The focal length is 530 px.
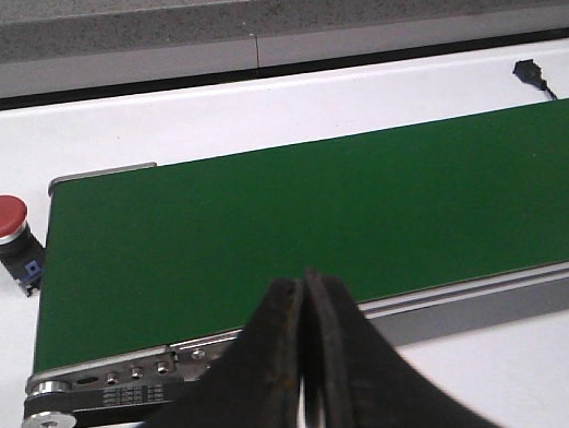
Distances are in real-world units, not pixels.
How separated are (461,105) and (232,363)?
52.6 centimetres

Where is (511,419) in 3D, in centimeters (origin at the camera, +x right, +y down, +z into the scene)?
(14.8, 13.4, 35.4)

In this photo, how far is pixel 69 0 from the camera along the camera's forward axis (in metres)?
0.521

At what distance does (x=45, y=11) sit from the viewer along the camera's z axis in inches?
20.04

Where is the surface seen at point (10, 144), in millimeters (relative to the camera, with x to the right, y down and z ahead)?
(-268, -68, 533)

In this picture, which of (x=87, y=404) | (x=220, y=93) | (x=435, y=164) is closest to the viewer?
(x=87, y=404)

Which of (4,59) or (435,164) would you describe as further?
(4,59)

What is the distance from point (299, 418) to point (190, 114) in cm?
51.4

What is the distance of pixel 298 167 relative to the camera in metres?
0.408

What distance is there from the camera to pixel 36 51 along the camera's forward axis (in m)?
0.528

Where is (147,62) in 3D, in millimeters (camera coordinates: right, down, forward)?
(-143, -158, 559)

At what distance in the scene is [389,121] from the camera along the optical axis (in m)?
0.539

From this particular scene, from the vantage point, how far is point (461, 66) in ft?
1.949

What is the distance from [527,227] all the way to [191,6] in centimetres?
36.3

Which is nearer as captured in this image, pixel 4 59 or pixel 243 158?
pixel 243 158

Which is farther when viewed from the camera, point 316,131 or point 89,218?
point 316,131

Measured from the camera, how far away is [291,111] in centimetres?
55.5

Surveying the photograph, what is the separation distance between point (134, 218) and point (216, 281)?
0.081 m

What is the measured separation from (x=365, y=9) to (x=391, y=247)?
0.977 ft

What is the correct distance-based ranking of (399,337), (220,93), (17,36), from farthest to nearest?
(220,93) → (17,36) → (399,337)

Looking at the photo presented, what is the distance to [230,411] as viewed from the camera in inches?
2.71

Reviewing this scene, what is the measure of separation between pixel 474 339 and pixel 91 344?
26.0 cm

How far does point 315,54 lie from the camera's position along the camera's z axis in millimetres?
587
